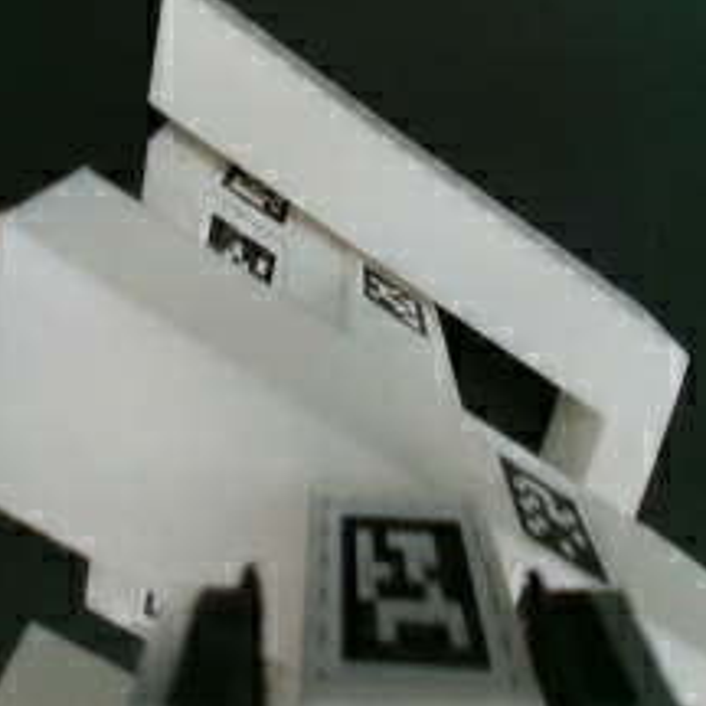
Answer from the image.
What's the straight distance from the long white panel at pixel 187,348 over to point 197,459? (Unit: mm) Number only.
Answer: 12
From the camera, how far is the long white panel at pixel 187,348? (Unit: mm) Number only.
Answer: 92
how far apart point 63,459 and point 161,351
(Unit: mm) Number only.
Answer: 22
Find the distance between point 161,351 and the camera. (Unit: mm) Number only.
Answer: 92
Say how much deeper point 233,178 sits than point 197,459. (Unit: mm) Number only.
Answer: 59
